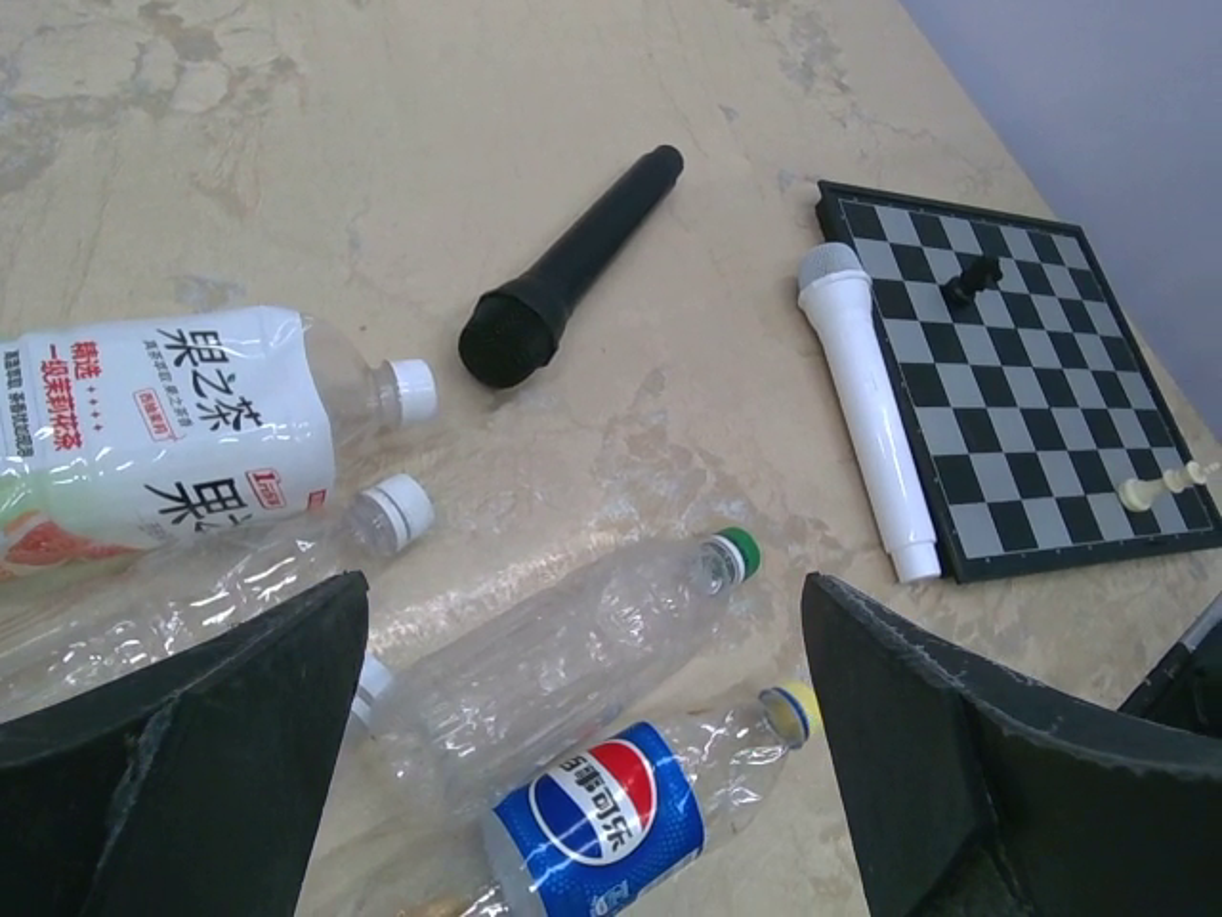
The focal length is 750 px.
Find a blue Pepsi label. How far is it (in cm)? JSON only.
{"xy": [600, 826], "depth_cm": 29.0}
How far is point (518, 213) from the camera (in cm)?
46.6
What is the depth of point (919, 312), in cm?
55.1
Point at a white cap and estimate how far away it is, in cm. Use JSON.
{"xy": [417, 386], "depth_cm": 33.4}
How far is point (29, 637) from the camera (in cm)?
24.2
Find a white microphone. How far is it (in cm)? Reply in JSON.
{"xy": [833, 285], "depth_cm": 49.4}
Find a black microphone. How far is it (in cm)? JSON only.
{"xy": [510, 335], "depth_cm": 37.7}
